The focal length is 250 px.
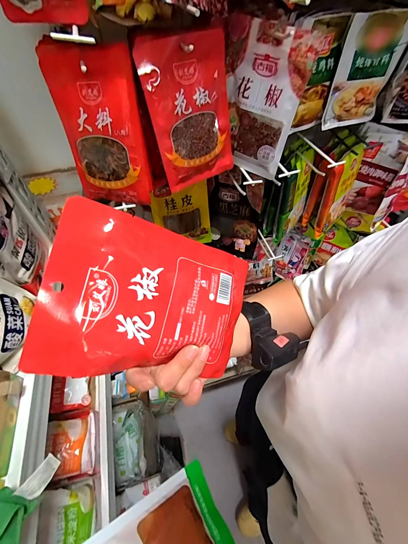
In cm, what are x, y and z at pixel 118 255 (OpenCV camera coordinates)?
(-7.1, -1.4, 20.8)

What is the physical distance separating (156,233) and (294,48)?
353 millimetres

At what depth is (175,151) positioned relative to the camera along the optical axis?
1.378ft

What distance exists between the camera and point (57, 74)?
35.8 cm

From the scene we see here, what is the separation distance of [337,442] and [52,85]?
0.555 m

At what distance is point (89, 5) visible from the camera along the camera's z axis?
10.81 inches

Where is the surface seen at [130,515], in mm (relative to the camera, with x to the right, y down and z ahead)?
(-74, 246, 252)

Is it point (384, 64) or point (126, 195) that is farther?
point (384, 64)

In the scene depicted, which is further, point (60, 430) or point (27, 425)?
point (60, 430)

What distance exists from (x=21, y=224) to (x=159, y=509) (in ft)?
1.793

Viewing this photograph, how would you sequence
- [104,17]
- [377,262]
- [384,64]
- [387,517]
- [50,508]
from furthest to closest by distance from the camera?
[50,508], [384,64], [104,17], [377,262], [387,517]

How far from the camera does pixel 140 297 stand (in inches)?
8.42

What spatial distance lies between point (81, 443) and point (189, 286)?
0.687 meters

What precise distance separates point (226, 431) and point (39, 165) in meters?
1.301

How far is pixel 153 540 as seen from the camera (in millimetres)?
245

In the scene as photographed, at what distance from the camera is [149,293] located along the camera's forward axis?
0.218 m

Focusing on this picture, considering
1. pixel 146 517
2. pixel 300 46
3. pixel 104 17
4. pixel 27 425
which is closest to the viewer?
pixel 146 517

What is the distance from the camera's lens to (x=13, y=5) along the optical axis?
0.981 feet

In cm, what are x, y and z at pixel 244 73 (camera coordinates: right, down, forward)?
(6.7, -32.7, 41.2)

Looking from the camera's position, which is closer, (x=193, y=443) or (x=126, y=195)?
(x=126, y=195)

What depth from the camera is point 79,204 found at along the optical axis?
19.3 centimetres

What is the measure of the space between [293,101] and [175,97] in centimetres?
18.1

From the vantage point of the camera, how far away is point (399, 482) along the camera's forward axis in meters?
0.162
